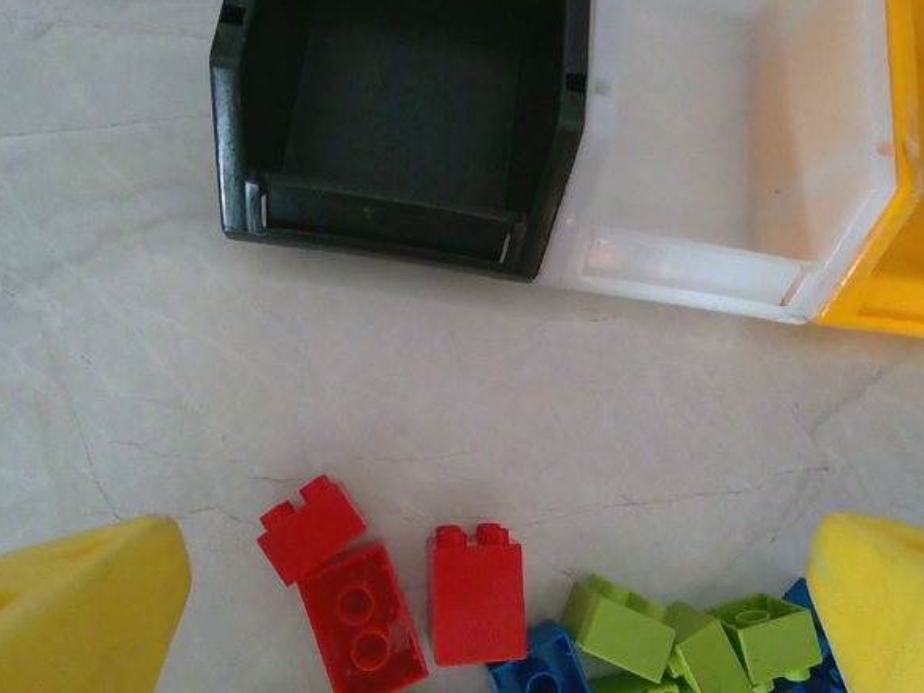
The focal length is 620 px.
(1) Using clock directions with 12 straight ahead, is the lime green brick at <615, 625> nearer 9 o'clock or 3 o'clock for someone in front of the camera facing it?
Solution: 9 o'clock
(2) After mirroring the image left-to-right, on which side of the gripper, right or left, would the lime green brick at <615, 625> sit?
Solution: left
